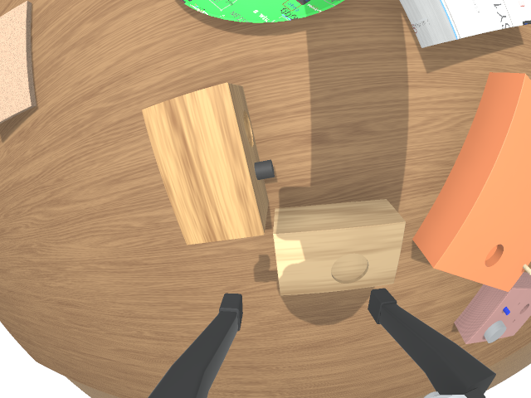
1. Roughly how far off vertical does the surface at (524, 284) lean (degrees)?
2
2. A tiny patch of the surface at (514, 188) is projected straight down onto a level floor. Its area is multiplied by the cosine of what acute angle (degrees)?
0
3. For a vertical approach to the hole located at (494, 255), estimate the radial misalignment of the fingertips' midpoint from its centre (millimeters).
206
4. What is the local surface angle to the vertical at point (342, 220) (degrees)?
0
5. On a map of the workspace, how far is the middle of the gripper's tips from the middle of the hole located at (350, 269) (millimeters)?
54
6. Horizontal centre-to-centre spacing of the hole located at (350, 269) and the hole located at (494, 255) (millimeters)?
162
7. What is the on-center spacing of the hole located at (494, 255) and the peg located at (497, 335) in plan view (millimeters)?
183
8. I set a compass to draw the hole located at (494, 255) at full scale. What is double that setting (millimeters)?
28
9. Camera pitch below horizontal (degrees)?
66
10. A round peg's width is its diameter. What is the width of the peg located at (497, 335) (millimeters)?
36
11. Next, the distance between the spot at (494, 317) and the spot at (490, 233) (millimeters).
182
